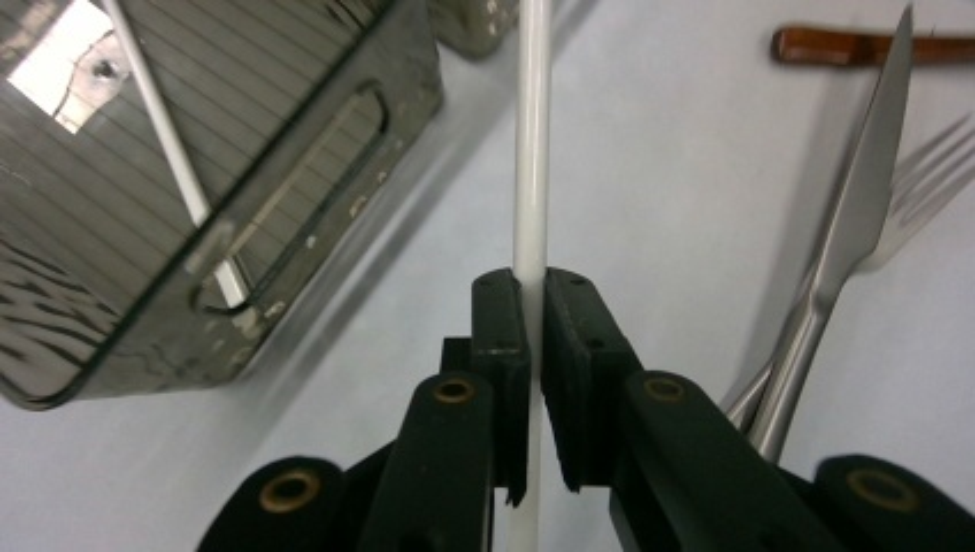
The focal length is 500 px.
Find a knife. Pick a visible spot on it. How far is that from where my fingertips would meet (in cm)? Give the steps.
Where the fingertips would meet: pixel (529, 309), depth ≈ 11.4 cm
Knife: pixel (861, 201), depth ≈ 18.4 cm
Ahead = object depth − fingertip depth = 18.4 − 11.4 = 7.0 cm
Right of the fingertips ≈ 13.0 cm
Down from the fingertips ≈ -3.6 cm
Distance = √(ahead² + right² + down²) = √(7.0² + 13.0² + (-3.6)²) = 15.2 cm
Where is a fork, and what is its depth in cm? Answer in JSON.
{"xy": [932, 175], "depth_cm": 19.9}
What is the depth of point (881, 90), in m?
0.187
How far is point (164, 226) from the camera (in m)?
0.199
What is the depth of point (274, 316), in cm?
18.5
